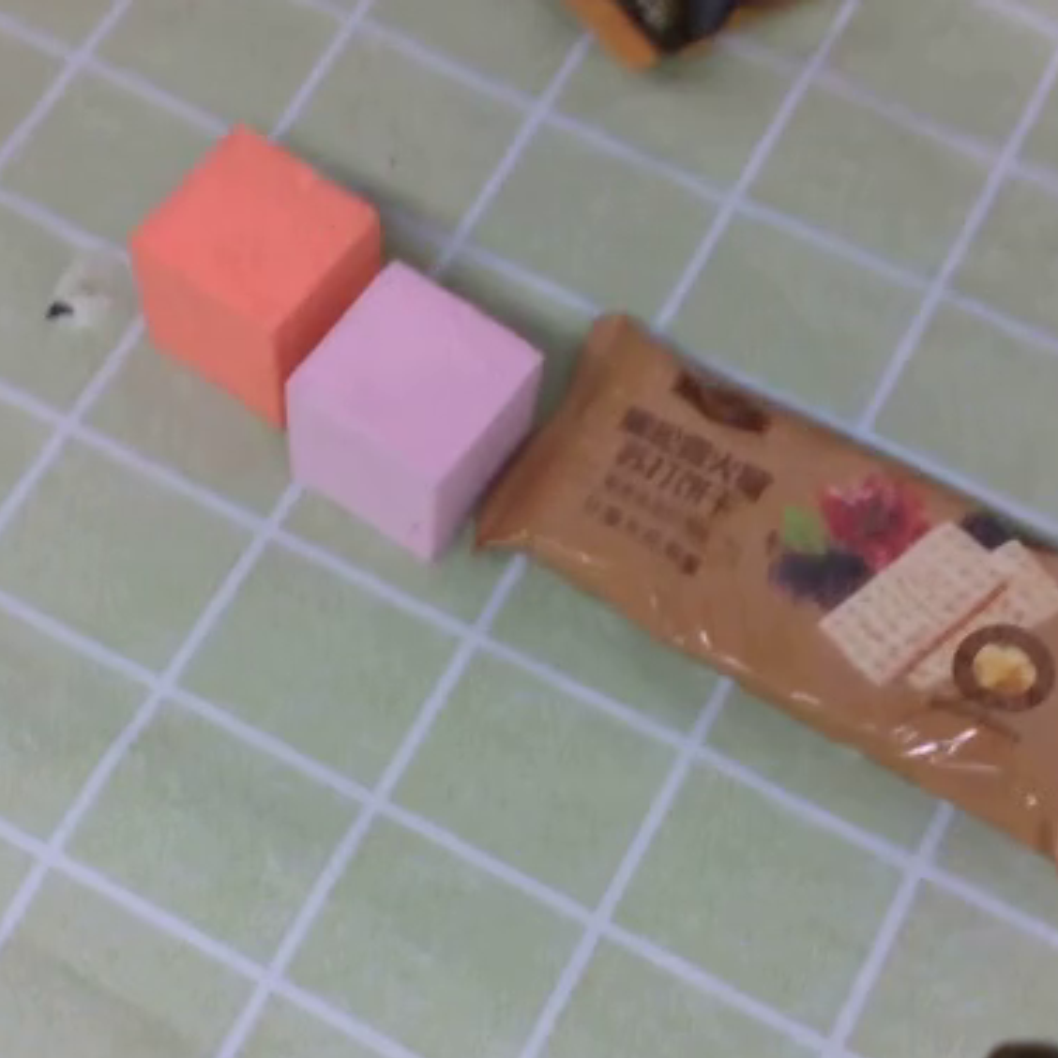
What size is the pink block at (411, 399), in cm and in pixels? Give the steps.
Actual size ≈ 4.8 cm
Edges: (341, 506), (474, 307)
Size in the image = √((474 − 341)² + (506 − 307)²) = 239 px
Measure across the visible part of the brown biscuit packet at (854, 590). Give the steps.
Actual size ≈ 5.5 cm
Edges: (787, 711), (920, 475)
Size in the image = √((920 − 787)² + (711 − 475)²) = 271 px
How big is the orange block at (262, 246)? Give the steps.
Actual size ≈ 4.7 cm
Edges: (187, 362), (313, 169)
Size in the image = √((313 − 187)² + (362 − 169)²) = 230 px
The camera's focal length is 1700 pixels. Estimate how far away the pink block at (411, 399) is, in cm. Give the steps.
Depth = focal length × actual size / size in the image = 1700 × 4.8 / 239 = 34.1 cm
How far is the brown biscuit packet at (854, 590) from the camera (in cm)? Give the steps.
Depth = focal length × actual size / size in the image = 1700 × 5.5 / 271 = 34.5 cm
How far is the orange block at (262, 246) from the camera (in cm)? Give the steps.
Depth = focal length × actual size / size in the image = 1700 × 4.7 / 230 = 34.7 cm
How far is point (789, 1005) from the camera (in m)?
0.316
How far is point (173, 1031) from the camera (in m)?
0.311
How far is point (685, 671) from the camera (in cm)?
33.8
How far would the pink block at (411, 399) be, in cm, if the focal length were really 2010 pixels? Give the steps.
Depth = focal length × actual size / size in the image = 2010 × 4.8 / 239 = 40.4 cm
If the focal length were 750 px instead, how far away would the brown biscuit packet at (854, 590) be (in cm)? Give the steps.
Depth = focal length × actual size / size in the image = 750 × 5.5 / 271 = 15.2 cm
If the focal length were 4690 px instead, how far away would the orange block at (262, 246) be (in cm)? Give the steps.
Depth = focal length × actual size / size in the image = 4690 × 4.7 / 230 = 95.8 cm
